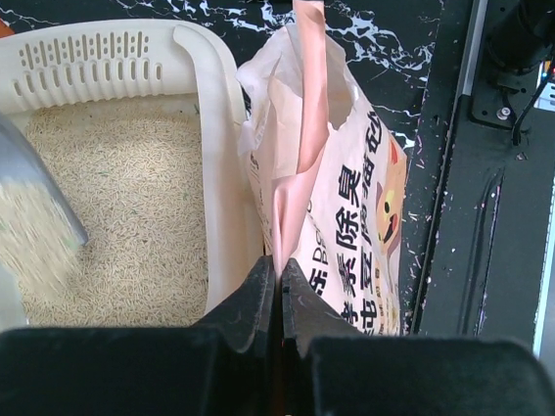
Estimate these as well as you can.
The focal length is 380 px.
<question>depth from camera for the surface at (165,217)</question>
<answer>~15.8 inches</answer>
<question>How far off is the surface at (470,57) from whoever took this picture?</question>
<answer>~18.1 inches</answer>
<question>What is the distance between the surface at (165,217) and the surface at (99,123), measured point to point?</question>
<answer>~5.5 inches</answer>
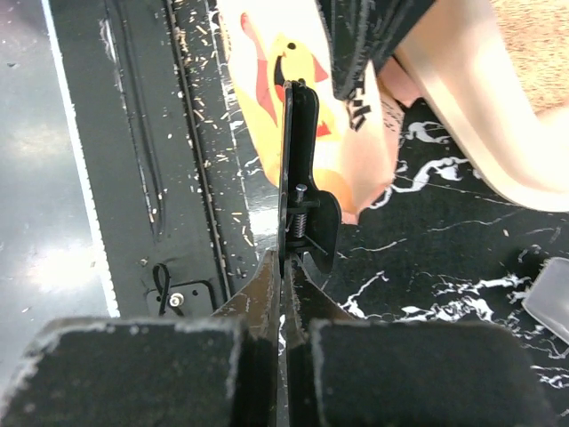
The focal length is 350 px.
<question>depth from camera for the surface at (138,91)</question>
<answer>~14.1 inches</answer>
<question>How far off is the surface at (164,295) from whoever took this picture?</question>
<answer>~14.2 inches</answer>
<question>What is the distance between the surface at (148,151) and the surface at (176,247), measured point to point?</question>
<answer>~4.1 inches</answer>
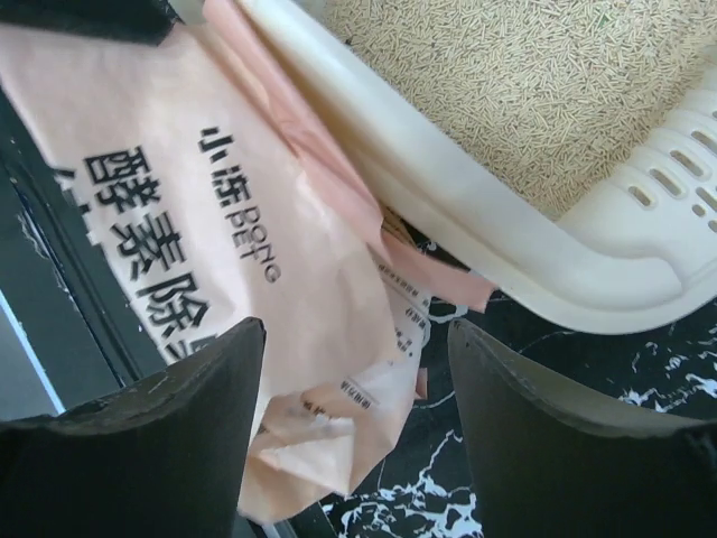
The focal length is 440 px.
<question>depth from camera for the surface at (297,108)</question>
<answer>~7.1 inches</answer>
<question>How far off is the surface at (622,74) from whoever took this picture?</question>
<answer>~10.5 inches</answer>
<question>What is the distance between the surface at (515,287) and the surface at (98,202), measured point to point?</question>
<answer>~7.4 inches</answer>
